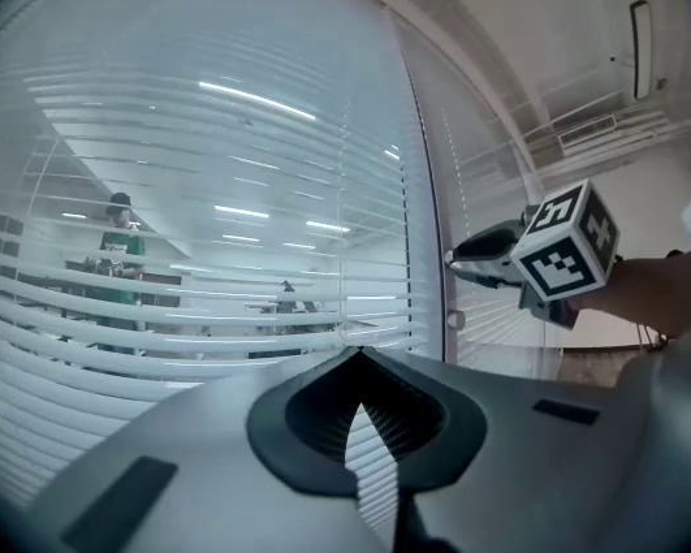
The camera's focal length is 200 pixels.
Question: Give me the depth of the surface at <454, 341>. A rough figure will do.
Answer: 28 cm

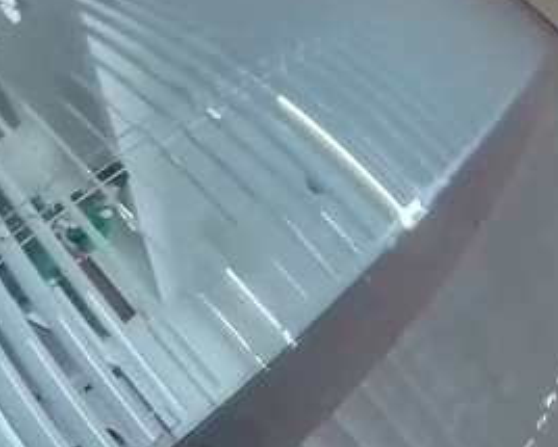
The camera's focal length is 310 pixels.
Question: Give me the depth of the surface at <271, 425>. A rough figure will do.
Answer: 11 cm

